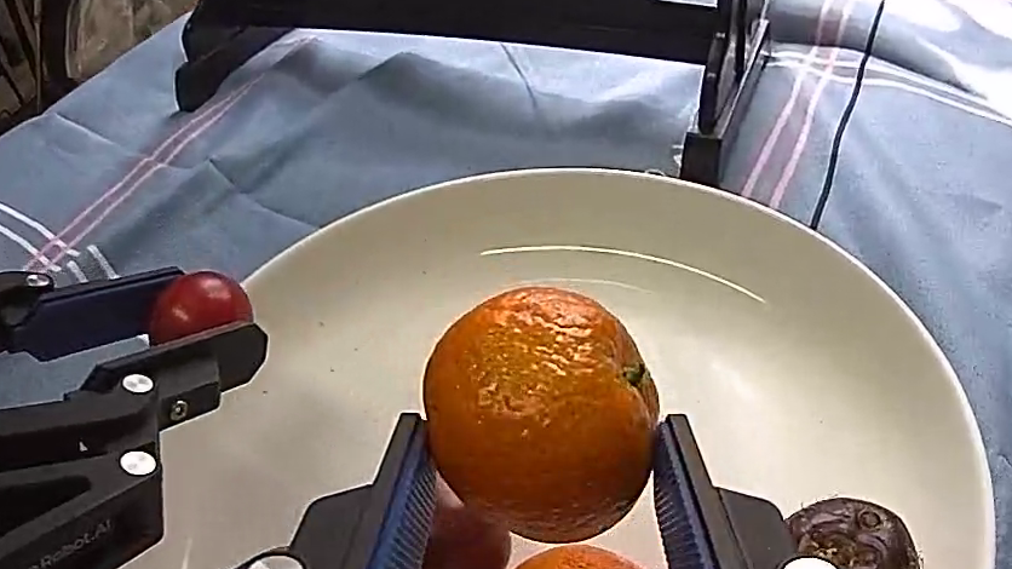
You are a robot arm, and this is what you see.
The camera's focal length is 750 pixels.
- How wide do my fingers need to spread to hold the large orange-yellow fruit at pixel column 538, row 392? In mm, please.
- 37 millimeters
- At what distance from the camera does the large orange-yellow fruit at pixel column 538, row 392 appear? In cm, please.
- 11.3 centimeters.
